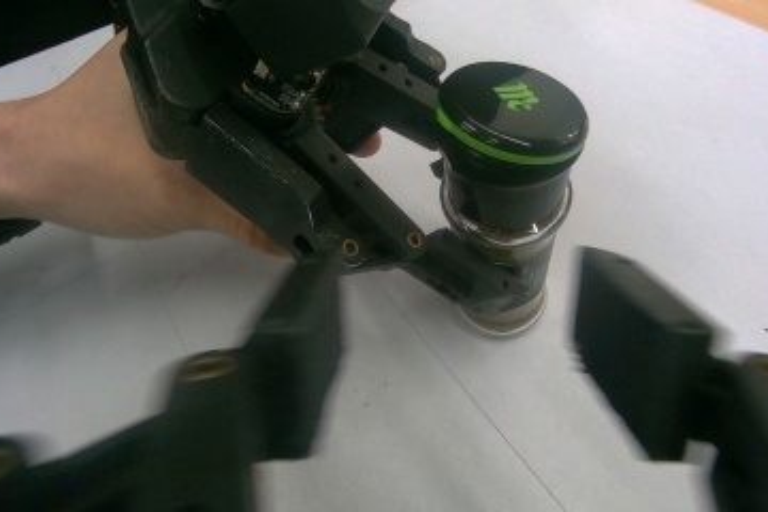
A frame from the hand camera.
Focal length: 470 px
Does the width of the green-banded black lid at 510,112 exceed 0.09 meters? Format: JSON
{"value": false}

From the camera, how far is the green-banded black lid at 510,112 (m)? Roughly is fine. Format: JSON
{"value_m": 0.12}

